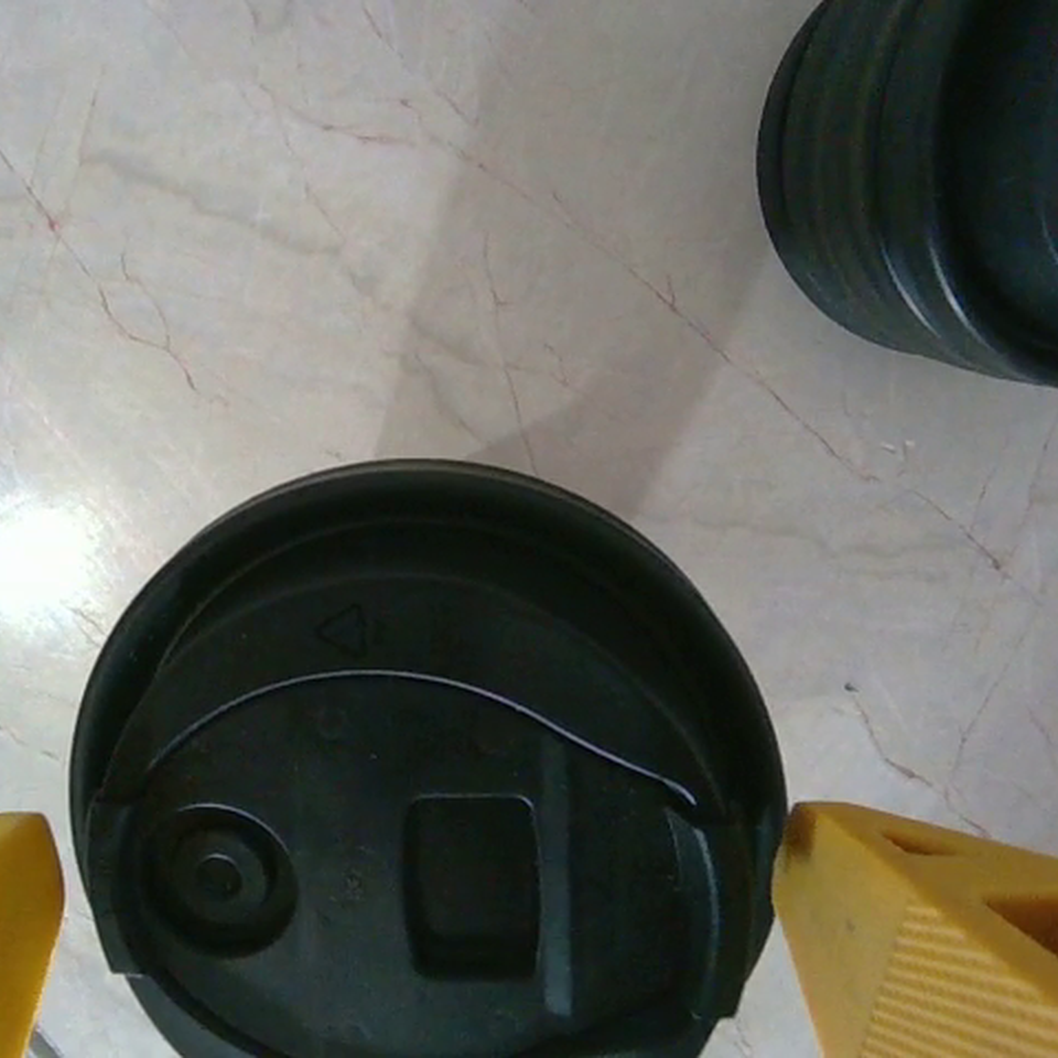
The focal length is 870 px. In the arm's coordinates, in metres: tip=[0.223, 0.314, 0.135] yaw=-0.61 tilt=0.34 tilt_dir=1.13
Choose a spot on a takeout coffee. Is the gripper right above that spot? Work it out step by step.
Takeout coffee: at (417, 750)
Spot straight below the gripper: (415, 858)
Offset right in the picture ≈ 0.000 m
Offset up in the picture ≈ 0.014 m
Picture right, in the arm's axes = (cos(yaw), sin(yaw)) = (cos(-0.61), sin(-0.61)) = (0.820, -0.573)
Picture up, in the arm's axes = (-sin(yaw), cos(yaw)) = (0.573, 0.820)
Move = offset right * picture right + offset up * picture up = 0.000 * (0.820, -0.573) + 0.014 * (0.573, 0.820) = (0.008, 0.011) m
Goal = tip + move = (0.223, 0.314) + (0.008, 0.011) = (0.231, 0.325) m
Length of the move = sqrt(0.008^2 + 0.011^2) = 0.014 m
Lined up (within 0.02 m)? 0.014 < 0.02, so yes
